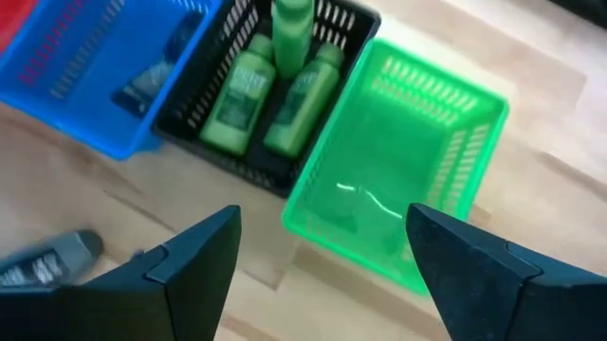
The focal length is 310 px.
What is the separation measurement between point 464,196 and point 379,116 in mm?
100

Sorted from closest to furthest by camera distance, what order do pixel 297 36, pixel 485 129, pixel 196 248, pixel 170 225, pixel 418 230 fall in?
pixel 196 248 < pixel 418 230 < pixel 297 36 < pixel 485 129 < pixel 170 225

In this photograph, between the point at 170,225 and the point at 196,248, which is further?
the point at 170,225

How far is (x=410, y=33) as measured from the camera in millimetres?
292

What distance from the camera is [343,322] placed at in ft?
0.827

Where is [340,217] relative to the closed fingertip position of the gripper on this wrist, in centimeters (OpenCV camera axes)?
(2.1, 2.1, 15.4)

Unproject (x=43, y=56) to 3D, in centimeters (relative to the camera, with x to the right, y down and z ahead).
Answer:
(-19.8, -8.7, 23.4)

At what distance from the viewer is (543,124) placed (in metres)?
0.283

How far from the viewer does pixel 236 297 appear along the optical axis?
252 mm

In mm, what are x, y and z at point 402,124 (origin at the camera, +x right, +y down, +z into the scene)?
(89, -41, 275)

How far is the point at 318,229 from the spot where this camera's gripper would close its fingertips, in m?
0.137

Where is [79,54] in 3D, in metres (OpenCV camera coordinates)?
(-0.189, -0.098, 0.259)

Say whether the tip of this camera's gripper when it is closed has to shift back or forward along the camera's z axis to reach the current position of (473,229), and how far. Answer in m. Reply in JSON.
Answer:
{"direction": "back", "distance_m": 0.026}

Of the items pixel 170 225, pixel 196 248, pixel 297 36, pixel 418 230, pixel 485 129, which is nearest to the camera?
pixel 196 248

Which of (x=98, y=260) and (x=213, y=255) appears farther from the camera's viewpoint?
(x=98, y=260)

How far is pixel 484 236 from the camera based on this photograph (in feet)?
0.258

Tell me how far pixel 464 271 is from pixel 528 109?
28.1 cm

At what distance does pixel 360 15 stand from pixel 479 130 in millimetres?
127

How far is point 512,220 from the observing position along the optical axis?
269mm

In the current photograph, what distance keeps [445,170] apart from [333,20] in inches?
6.08

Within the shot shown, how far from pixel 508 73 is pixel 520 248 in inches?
11.14

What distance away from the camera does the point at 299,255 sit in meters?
0.258

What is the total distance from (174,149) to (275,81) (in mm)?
106

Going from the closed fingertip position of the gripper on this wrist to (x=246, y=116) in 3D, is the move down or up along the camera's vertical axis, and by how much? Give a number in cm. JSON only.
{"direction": "up", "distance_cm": 6.2}

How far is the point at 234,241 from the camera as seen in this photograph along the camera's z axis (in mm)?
98

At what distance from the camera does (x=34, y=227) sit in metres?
0.254

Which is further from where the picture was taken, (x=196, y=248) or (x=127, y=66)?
(x=127, y=66)
